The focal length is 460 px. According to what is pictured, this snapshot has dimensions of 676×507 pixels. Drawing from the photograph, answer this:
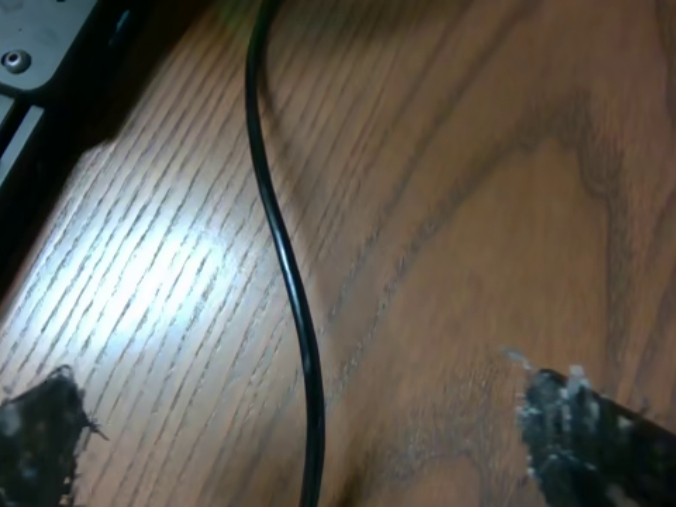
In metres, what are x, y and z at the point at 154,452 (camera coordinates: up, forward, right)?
(-0.064, 0.141, -0.059)

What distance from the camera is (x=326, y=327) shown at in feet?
0.498

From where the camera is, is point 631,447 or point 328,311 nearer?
point 631,447

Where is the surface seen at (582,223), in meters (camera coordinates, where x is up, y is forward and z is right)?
(0.010, 0.161, 0.081)

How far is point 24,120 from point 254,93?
84 millimetres

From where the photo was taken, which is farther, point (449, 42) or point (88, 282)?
point (449, 42)

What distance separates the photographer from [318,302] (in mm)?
154

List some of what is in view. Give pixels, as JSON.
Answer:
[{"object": "cable", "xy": [295, 302]}]

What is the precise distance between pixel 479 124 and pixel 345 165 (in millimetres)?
51

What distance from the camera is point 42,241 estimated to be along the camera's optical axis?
159 mm

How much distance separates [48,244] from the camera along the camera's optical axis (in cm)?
15.9

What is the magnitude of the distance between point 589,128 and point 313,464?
5.77 inches

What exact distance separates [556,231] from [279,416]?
0.361 ft

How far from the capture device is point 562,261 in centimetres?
15.8

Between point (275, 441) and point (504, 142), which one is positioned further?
point (504, 142)

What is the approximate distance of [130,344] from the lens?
15.0 centimetres

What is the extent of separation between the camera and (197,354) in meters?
0.149

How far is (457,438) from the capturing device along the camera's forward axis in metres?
0.143
